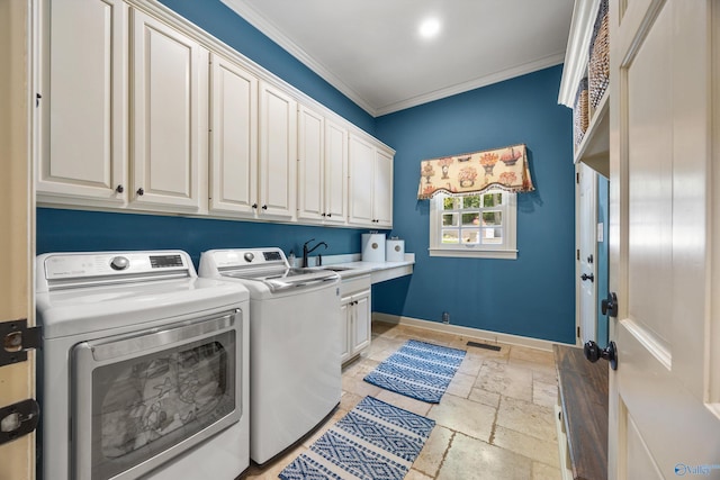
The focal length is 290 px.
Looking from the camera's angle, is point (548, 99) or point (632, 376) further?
point (548, 99)

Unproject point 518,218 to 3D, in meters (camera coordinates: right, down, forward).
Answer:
(1.80, -0.24, 3.24)

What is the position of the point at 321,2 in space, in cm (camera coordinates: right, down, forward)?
(-32, -195, 235)

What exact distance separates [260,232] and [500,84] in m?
3.15

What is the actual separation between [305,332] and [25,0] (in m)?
1.59

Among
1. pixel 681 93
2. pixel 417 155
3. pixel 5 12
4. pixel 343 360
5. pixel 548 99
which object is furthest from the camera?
pixel 417 155

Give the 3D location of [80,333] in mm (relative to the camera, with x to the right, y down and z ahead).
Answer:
(-922, 308, 940)

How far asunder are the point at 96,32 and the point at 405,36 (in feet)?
7.77

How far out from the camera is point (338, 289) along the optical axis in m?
2.04

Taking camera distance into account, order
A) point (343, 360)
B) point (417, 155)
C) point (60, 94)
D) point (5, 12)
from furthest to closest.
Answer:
point (417, 155) > point (343, 360) > point (60, 94) > point (5, 12)

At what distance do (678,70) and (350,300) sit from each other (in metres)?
2.34

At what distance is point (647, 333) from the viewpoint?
1.98ft

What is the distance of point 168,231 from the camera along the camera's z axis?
6.20ft

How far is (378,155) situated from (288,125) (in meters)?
1.57

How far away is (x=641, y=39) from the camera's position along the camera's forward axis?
644 millimetres

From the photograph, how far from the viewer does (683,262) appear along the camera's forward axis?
1.45 feet

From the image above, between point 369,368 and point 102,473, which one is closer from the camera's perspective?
point 102,473

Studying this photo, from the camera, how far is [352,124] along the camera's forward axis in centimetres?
344

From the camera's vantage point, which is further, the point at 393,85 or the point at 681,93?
the point at 393,85

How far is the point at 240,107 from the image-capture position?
6.65 feet

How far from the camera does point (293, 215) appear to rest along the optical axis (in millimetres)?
2480

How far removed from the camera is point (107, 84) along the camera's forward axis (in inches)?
55.7

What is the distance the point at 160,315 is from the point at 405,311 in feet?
10.7
